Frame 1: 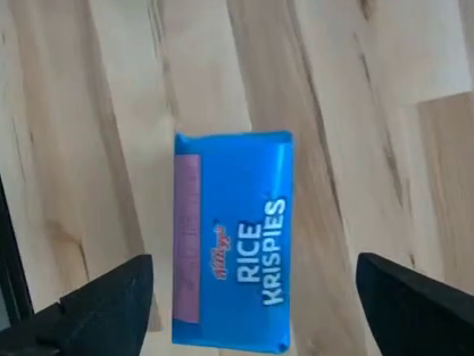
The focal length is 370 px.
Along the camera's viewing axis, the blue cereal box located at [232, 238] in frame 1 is 5 inches out.
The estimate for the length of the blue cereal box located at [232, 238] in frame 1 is 3 inches.
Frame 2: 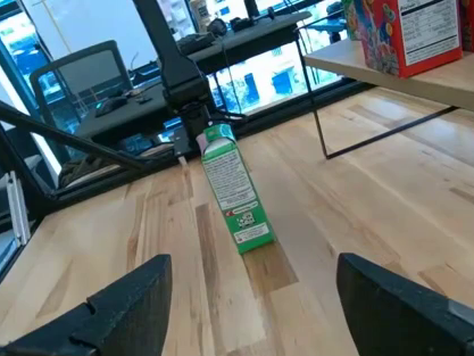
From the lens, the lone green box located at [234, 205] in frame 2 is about 15 inches away.
